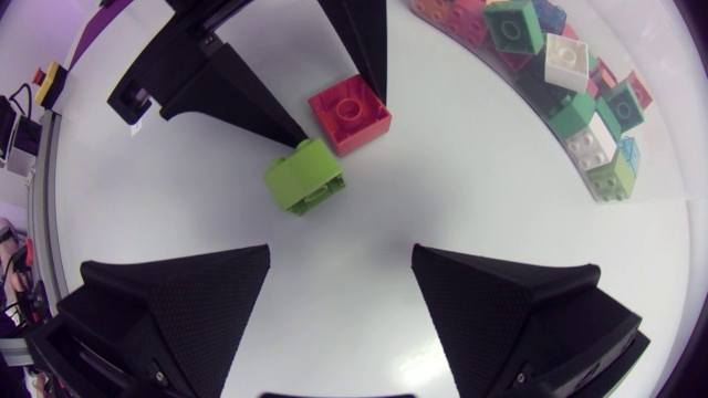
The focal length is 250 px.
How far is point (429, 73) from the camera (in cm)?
14.9
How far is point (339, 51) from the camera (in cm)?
15.7
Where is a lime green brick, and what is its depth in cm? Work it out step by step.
Location: (303, 176)
Edge pixels: (273, 197), (333, 157)
Size in pixels = sqrt((333 - 273)**2 + (197 - 157)**2) = 72 px
Real size ~ 3.2 cm
Distance from the camera = focal length * real size / size in pixels = 250 * 3.2 / 72 = 11.1 cm
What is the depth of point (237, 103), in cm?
9.2
